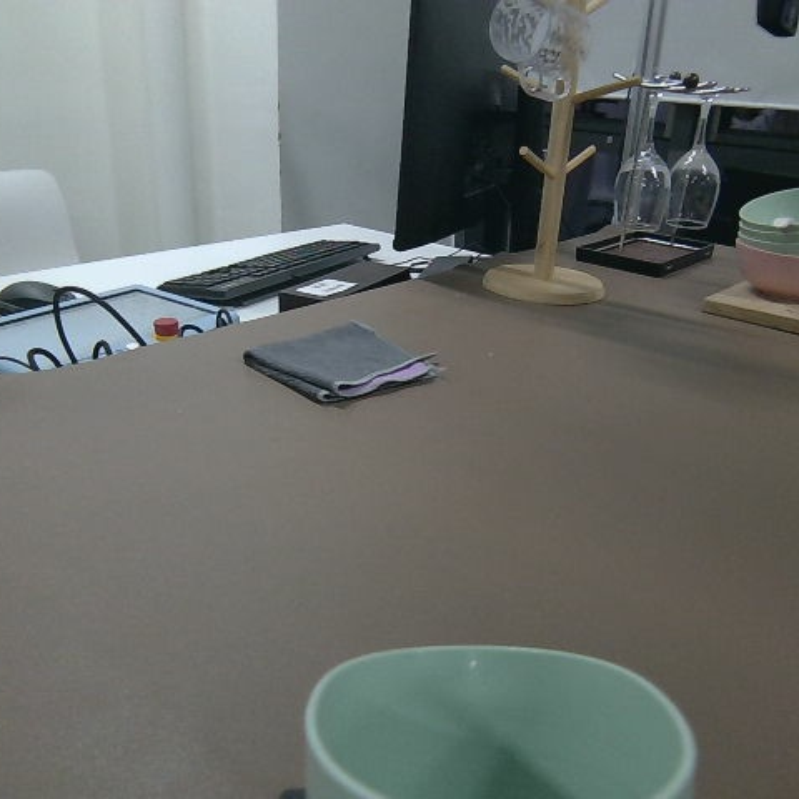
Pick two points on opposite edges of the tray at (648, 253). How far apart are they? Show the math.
Real size ≈ 15.4 cm
Opposite edges: (589, 244), (696, 261)
Apparent size = √((696 − 589)² + (261 − 244)²) = 108 px
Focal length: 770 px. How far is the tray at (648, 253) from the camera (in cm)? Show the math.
Distance = focal length × real size ÷ apparent size = 770 × 15.4 ÷ 108 = 109.8 cm
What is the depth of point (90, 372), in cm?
61.6
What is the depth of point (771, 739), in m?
0.306
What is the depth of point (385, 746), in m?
0.173
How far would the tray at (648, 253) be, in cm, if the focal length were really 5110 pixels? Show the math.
Distance = focal length × real size ÷ apparent size = 5110 × 15.4 ÷ 108 = 728.6 cm
